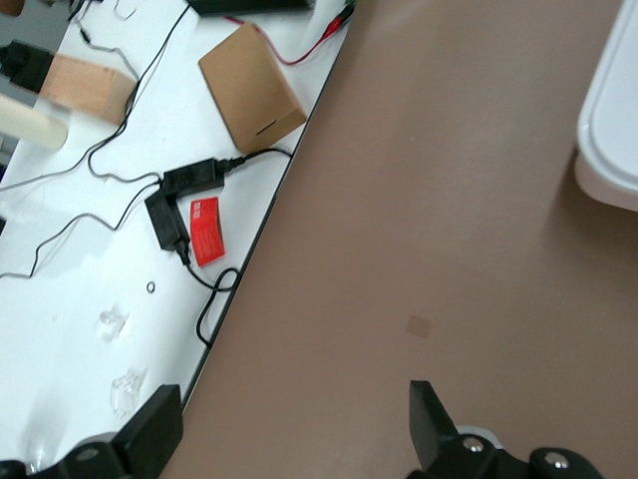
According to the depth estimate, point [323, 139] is 0.616 meters from the camera.
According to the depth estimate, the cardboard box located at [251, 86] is 0.623 meters from the camera.
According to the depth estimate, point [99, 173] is 0.789 meters from the camera.
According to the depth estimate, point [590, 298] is 0.455 meters from the camera.
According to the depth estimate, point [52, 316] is 0.773 meters from the camera.
